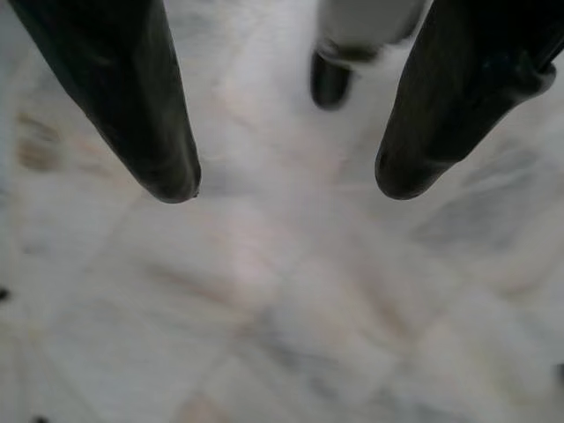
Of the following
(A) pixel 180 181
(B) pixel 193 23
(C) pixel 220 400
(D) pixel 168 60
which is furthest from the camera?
(C) pixel 220 400

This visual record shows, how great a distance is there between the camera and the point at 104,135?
2.64 inches

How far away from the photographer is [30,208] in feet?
2.48

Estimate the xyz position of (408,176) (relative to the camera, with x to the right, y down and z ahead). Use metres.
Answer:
(0.032, -0.010, 0.089)

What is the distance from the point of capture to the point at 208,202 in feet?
2.18

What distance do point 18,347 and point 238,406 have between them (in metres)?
0.52

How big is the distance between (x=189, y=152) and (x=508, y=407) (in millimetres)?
884

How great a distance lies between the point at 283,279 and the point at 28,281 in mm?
573

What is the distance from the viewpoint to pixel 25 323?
77.7 centimetres

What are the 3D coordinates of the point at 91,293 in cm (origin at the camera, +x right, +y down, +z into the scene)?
(-41.5, 16.9, 75.5)

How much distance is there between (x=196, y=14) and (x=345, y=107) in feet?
0.95

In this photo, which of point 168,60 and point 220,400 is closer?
point 168,60

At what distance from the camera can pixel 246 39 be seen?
1.854ft

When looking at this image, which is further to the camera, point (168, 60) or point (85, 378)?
point (85, 378)

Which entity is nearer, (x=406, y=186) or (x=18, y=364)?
(x=406, y=186)

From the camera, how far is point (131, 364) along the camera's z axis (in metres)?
0.76

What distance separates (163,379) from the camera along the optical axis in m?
0.75

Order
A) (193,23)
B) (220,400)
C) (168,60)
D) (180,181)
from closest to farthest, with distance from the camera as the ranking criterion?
(168,60) < (180,181) < (193,23) < (220,400)

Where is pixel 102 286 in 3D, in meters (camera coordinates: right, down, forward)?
(-0.388, 0.153, 0.750)

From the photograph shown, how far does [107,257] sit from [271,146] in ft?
1.42

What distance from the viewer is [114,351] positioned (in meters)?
0.76

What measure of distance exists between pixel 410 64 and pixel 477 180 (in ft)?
2.04

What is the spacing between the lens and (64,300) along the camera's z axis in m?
0.76
